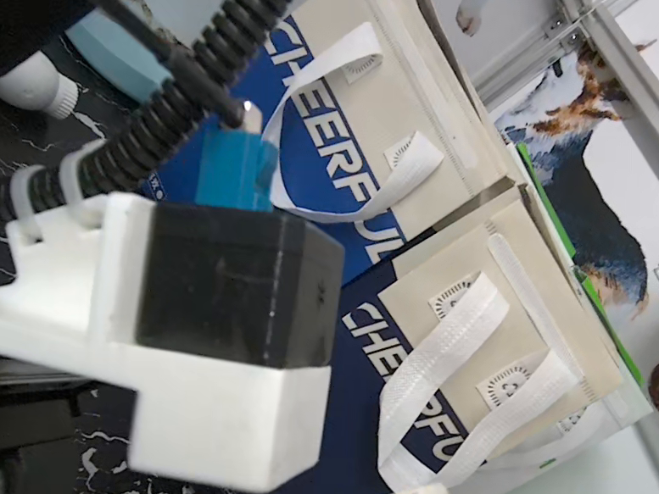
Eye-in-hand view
Question: How far is point (183, 326) from where the picture was taken?
Answer: 0.098 m

Question: In three-dimensional space, how far apart are point (586, 456) and point (259, 414)?
Answer: 0.556 m

Question: Tell me how far into the scene point (625, 477) sits, measured from the camera.
Answer: 0.511 m

Question: Taking 2 m as the threshold, is point (639, 138) beyond it from the camera?
Answer: nope

Question: How far does point (594, 263) lie from the point of view of this shot?
Answer: 0.615 m

Question: Please tell me the depth of point (259, 414) as seen from the camera.
Answer: 0.091 m

Question: What's the distance from my viewpoint to point (584, 73)?
Answer: 0.731 m

